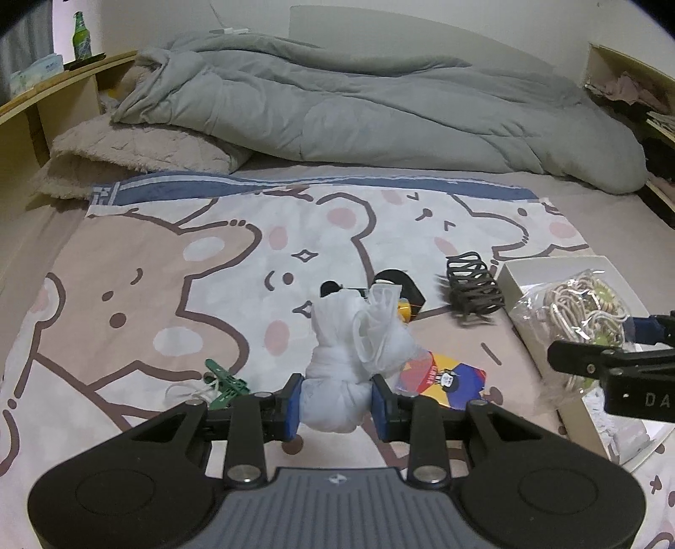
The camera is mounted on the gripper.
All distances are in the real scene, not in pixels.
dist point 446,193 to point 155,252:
0.514 metres.
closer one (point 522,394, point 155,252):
Point 522,394.
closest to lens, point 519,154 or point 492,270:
Point 492,270.
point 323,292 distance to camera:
0.348 metres.
